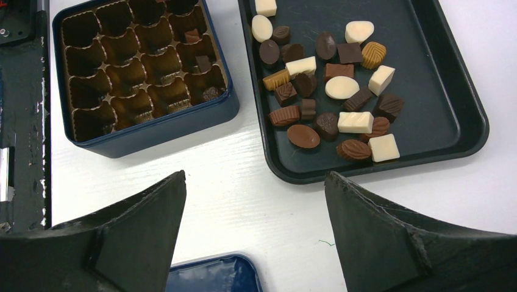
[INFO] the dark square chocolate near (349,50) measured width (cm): 3
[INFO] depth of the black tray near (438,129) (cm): 30
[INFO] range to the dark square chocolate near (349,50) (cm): 32
